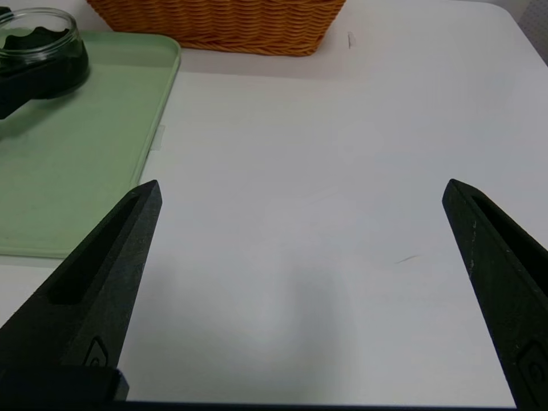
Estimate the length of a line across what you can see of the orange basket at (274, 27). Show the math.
True span ≈ 22.9 cm
Edges: (111, 27), (327, 27)
Apparent span = 327 − 111 = 216 px
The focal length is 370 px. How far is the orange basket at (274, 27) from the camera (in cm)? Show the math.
Depth = focal length × true span ÷ apparent span = 370 × 22.9 ÷ 216 = 39.2 cm
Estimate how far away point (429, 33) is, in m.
0.45
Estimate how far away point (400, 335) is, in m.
0.22
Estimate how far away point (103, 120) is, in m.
0.33
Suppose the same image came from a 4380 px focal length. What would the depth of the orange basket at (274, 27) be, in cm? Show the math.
Depth = focal length × true span ÷ apparent span = 4380 × 22.9 ÷ 216 = 464.4 cm
